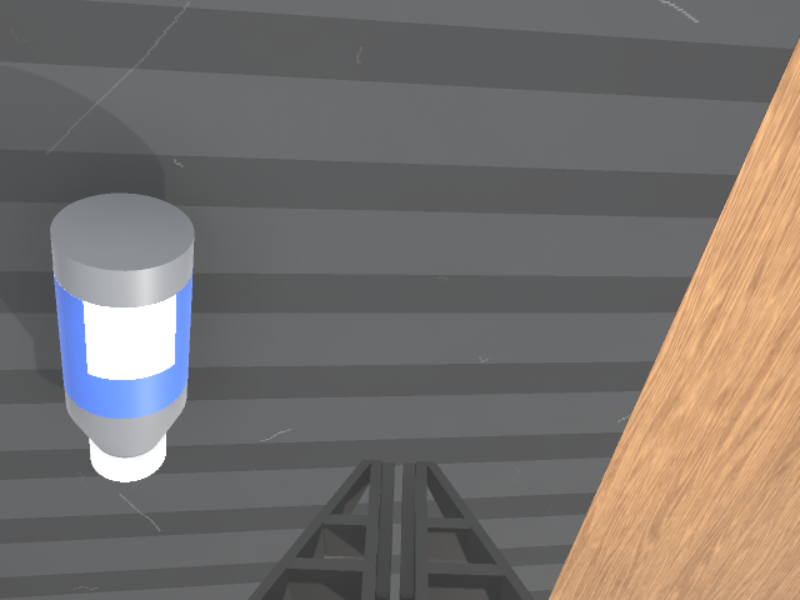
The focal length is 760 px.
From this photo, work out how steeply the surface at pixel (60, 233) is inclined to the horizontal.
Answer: 90 degrees
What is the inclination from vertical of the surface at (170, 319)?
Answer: 42 degrees
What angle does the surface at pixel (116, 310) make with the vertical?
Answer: 88 degrees
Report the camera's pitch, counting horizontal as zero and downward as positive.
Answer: 50 degrees
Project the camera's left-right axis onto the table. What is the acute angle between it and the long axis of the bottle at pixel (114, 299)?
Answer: 78 degrees
